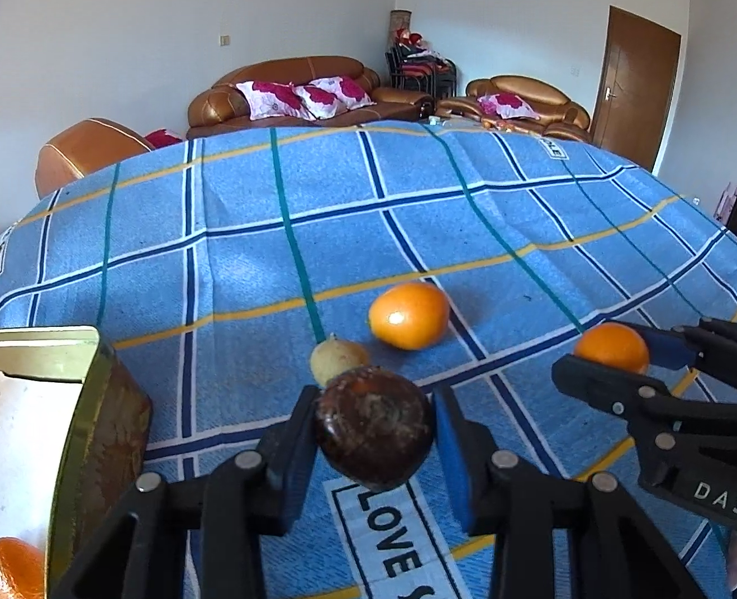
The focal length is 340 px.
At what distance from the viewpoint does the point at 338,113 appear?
2269 mm

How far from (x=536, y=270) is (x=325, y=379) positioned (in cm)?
17.6

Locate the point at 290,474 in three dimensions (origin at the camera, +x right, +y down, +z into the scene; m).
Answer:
(-0.019, 0.043, 0.074)

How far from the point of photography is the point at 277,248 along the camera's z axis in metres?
0.232

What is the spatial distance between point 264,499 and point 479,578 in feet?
0.301

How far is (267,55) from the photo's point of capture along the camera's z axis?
2.284 m

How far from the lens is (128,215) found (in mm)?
226

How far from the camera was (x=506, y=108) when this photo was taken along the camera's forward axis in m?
2.636

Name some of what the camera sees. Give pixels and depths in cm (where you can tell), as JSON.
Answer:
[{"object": "small yellow-green fruit", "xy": [340, 357], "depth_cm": 15.0}, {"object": "gold tin tray", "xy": [71, 430]}, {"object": "dark brown round fruit", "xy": [373, 433], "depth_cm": 9.5}]

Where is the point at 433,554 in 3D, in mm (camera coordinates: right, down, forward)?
(24, 96, 101)

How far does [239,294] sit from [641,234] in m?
0.383

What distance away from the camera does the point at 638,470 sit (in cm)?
11.6

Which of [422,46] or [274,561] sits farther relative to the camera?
[422,46]

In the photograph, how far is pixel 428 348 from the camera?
0.181 meters

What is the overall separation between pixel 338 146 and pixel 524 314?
0.653 feet

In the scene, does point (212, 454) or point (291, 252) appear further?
point (291, 252)

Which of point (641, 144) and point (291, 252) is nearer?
point (291, 252)

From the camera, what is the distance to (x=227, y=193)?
0.248 m
